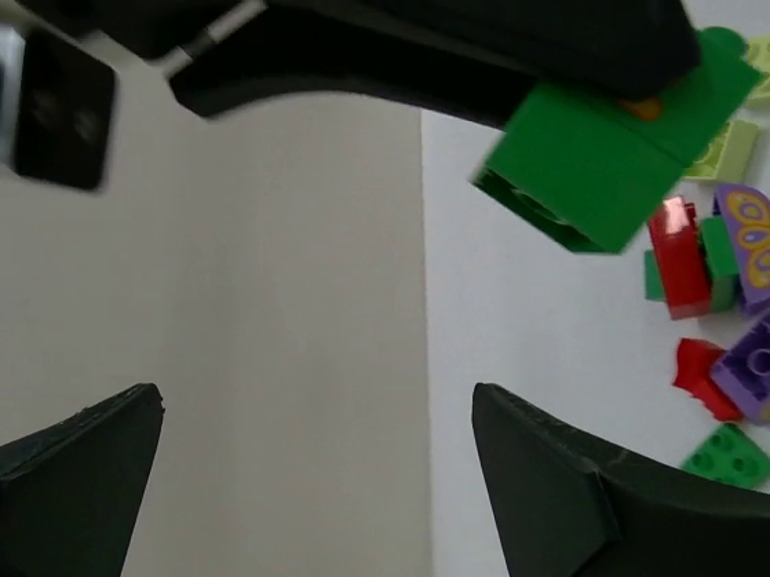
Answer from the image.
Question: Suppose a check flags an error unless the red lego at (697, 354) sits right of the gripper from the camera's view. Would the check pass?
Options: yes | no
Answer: yes

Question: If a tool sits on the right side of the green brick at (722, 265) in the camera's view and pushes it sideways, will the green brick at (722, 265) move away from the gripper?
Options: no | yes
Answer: no

